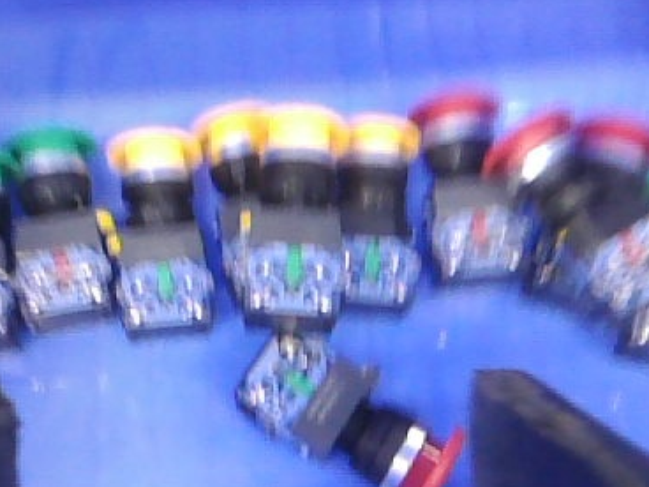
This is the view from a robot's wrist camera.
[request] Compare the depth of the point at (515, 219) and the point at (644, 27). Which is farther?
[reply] The point at (644, 27).
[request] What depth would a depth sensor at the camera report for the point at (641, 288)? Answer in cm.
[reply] 31.7cm.
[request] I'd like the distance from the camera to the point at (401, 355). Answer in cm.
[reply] 34.3cm.
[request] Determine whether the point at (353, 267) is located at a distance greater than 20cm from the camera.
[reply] Yes.
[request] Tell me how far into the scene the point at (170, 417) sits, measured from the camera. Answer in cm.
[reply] 33.1cm.
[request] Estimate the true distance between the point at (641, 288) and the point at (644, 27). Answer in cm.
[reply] 13.9cm.
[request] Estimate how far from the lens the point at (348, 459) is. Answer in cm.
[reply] 31.8cm.
